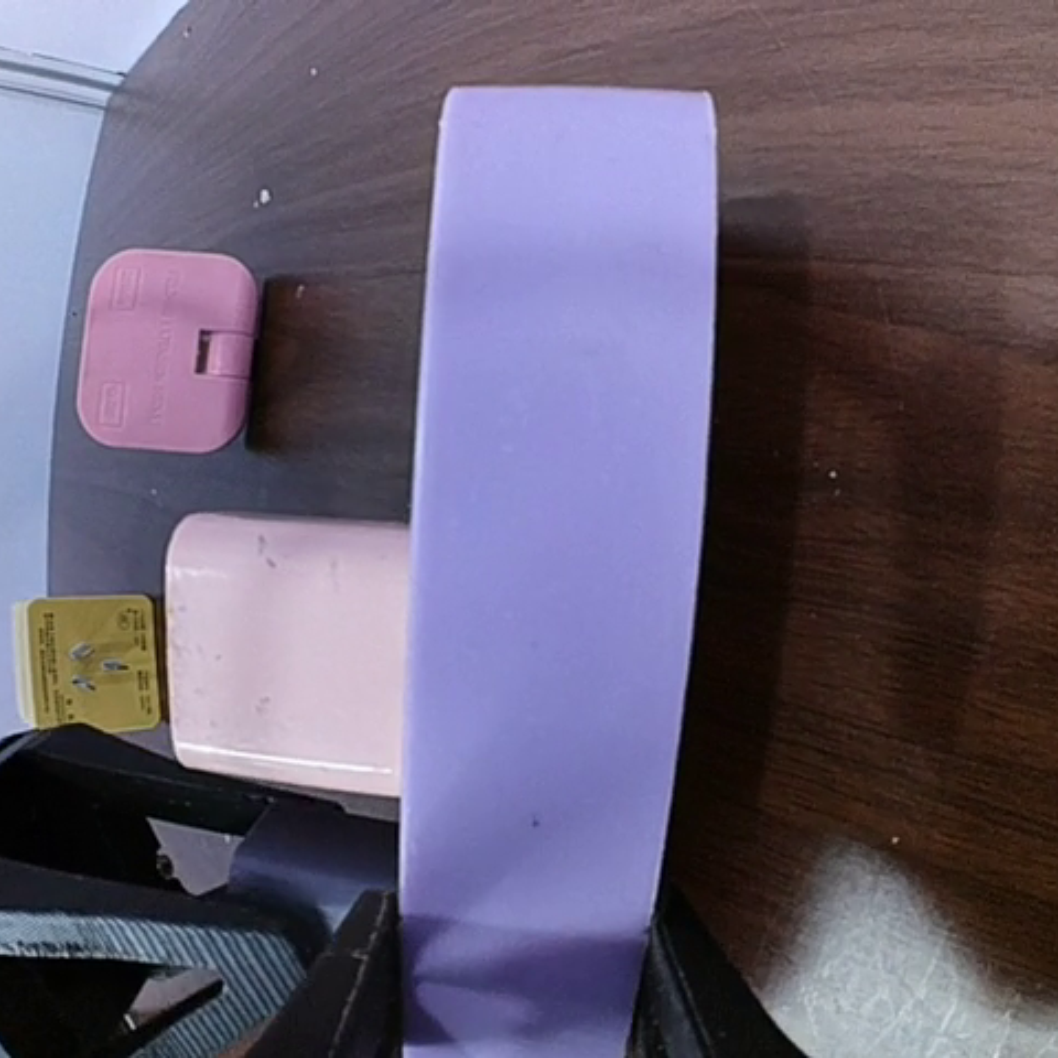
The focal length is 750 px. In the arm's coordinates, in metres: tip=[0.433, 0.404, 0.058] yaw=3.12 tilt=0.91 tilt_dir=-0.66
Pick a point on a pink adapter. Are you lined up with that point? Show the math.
Pink adapter: at (170, 318)
Where the gripper would land if lowered straight down: (514, 924)
Error right in the image ≈ -0.156 m
Error up in the image ≈ 0.132 m
Image right, in the arm's axes = (cos(yaw), sin(yaw)) = (cos(3.12), sin(3.12)) = (-1.000, 0.022)
Image up, in the arm's axes = (-sin(yaw), cos(yaw)) = (-0.022, -1.000)
Move = error right × image right + error up × image up = -0.156 × (-1.000, 0.022) + 0.132 × (-0.022, -1.000) = (0.153, -0.135) m
New position = tip + move = (0.433, 0.404) + (0.153, -0.135) = (0.586, 0.269) m
Length of the move = √(0.153² + (-0.135)²) = 0.204 m
Lined up (within 0.02 m)? 0.204 ≥ 0.02, so no
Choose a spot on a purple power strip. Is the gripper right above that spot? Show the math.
Purple power strip: at (571, 263)
Where the gripper would land if lowered straight down: (514, 924)
Error right in the image ≈ 0.022 m
Error up in the image ≈ 0.080 m
Image right, in the arm's axes = (cos(yaw), sin(yaw)) = (cos(3.12), sin(3.12)) = (-1.000, 0.022)
Image up, in the arm's axes = (-sin(yaw), cos(yaw)) = (-0.022, -1.000)
Move = error right × image right + error up × image up = 0.022 × (-1.000, 0.022) + 0.080 × (-0.022, -1.000) = (-0.024, -0.080) m
New position = tip + move = (0.433, 0.404) + (-0.024, -0.080) = (0.409, 0.324) m
Length of the move = √((-0.024)² + (-0.080)²) = 0.084 m
Lined up (within 0.02 m)? 0.084 ≥ 0.02, so no
